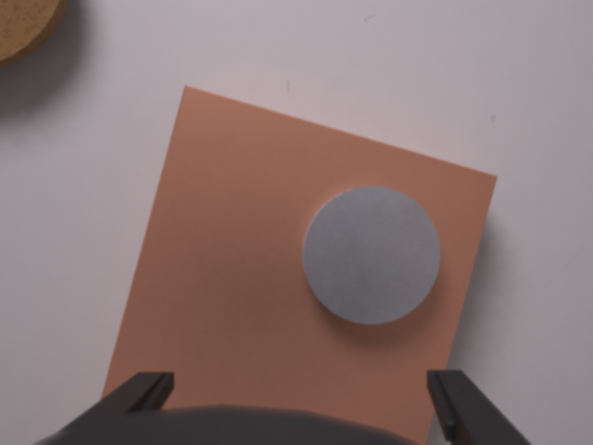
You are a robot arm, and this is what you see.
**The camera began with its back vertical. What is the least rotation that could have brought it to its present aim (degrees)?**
87

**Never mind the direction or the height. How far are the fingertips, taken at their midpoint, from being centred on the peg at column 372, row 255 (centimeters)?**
3.8

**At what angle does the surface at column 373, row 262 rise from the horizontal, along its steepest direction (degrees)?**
0

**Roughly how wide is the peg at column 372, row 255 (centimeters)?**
4.5

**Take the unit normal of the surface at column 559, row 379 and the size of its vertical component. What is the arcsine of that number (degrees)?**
90

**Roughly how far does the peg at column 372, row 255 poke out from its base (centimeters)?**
0.9

